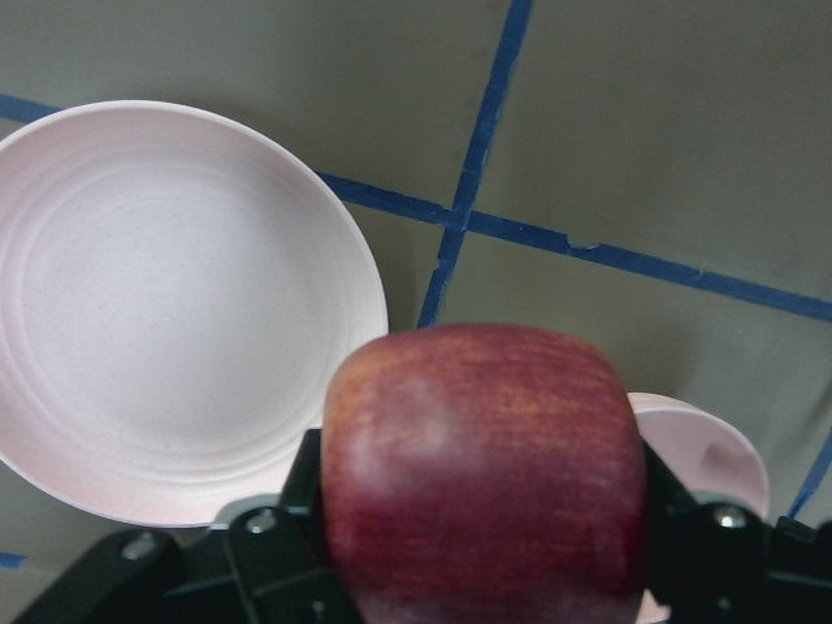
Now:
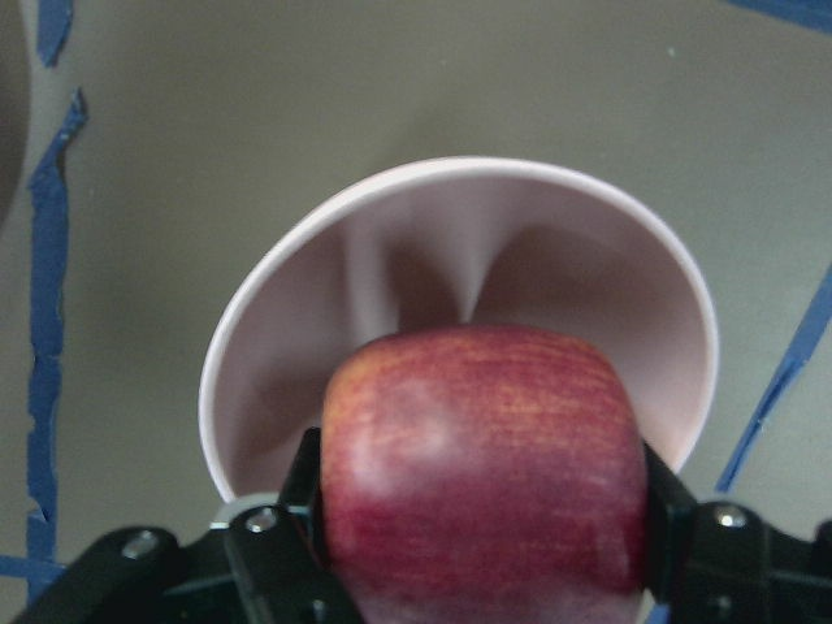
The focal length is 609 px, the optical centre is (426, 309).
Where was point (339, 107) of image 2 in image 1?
hidden
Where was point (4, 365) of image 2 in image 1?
hidden
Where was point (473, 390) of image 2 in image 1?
moved
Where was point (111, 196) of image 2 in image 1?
hidden
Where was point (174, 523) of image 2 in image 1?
hidden
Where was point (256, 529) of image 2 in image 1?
on the gripper
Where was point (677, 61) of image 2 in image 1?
[744, 333]
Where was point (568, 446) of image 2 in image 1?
moved
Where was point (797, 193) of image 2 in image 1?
[809, 397]
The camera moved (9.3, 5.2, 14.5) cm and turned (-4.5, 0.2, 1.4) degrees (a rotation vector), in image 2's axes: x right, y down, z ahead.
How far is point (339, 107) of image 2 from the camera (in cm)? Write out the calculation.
Same point in image 1: hidden, so can't triangulate
Estimated depth ~ 16.4 cm
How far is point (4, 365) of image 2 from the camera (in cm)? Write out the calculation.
Same point in image 1: hidden, so can't triangulate
Estimated depth ~ 18.5 cm
